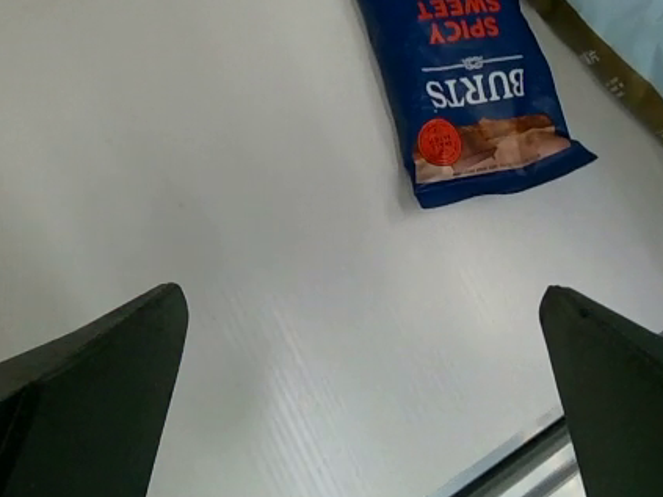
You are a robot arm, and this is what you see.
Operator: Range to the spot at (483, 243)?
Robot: 39.4 centimeters
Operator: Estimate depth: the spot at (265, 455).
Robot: 33.8 centimeters
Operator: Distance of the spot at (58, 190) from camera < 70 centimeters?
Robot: yes
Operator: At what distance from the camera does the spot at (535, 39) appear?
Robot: 41.0 centimeters
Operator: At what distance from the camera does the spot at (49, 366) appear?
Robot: 9.8 centimeters
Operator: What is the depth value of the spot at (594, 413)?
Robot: 11.5 centimeters
